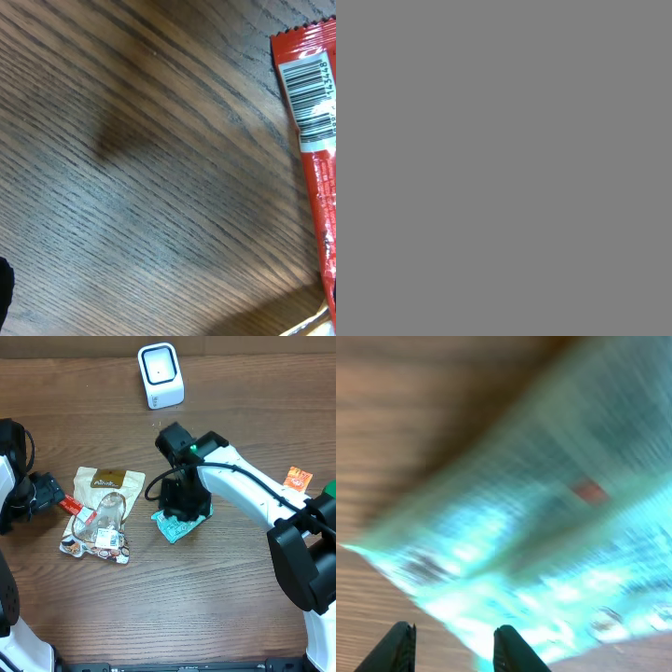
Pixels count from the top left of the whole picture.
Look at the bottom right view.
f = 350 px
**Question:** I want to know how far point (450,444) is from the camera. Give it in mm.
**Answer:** 105 millimetres

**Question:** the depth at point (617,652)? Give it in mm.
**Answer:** 140 millimetres

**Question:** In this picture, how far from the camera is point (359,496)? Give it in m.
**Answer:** 0.119 metres

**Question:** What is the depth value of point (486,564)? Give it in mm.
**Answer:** 100 millimetres

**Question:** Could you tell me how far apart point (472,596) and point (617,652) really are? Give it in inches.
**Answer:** 2.7 inches

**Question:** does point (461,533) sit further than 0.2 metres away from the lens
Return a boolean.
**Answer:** false

